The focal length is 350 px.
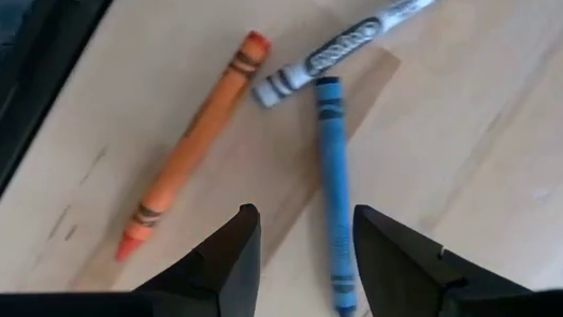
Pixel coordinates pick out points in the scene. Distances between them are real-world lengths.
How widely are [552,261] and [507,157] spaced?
0.044 meters

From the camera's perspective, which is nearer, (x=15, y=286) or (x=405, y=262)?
(x=405, y=262)

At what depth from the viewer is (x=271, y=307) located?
0.129m

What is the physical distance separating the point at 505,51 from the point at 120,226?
150 millimetres

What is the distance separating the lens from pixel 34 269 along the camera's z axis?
0.126 m

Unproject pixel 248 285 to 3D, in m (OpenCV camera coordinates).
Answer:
(-0.008, 0.029, 0.080)

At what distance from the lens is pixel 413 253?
0.073 metres

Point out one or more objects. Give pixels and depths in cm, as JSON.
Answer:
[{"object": "orange crayon", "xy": [192, 143], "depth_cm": 11.7}, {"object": "blue crayon", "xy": [334, 203], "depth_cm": 11.9}, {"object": "grey crayon", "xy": [365, 37], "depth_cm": 11.4}]

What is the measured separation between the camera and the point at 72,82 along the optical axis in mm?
120

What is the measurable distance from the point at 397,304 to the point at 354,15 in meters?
0.092

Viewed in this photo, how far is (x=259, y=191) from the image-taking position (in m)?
0.125

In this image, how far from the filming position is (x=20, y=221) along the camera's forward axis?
124 millimetres

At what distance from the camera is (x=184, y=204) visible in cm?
12.5

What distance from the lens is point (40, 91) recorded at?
0.119 metres

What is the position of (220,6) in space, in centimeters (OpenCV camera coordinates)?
(-2.1, -5.2, 11.8)

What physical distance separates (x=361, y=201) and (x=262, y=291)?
0.162ft

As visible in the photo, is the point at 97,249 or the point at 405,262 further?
the point at 97,249
